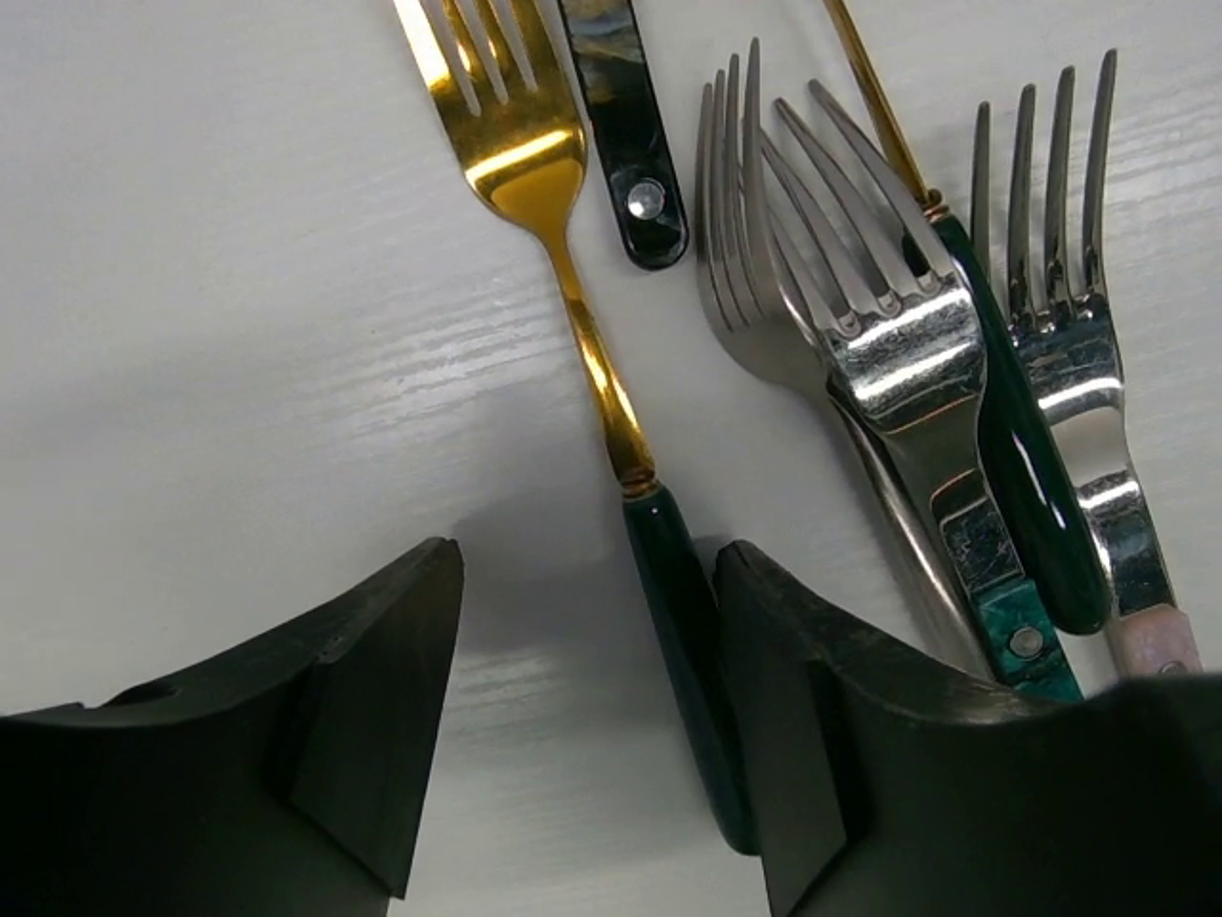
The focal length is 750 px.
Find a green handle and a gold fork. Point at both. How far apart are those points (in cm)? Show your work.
Green handle: pixel (684, 616), depth ≈ 14.1 cm
Gold fork: pixel (520, 142), depth ≈ 12.9 cm
Offset in the image plane ≈ 8.9 cm
Depth offset = 14.1 − 12.9 = 1.2 cm
Straight-line distance = √(offset in the image plane² + depth offset²) = √(8.9² + 1.2²) = 9.0 cm
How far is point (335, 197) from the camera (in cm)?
13.6
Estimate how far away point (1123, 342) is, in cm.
13.4
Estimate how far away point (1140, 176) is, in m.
0.13
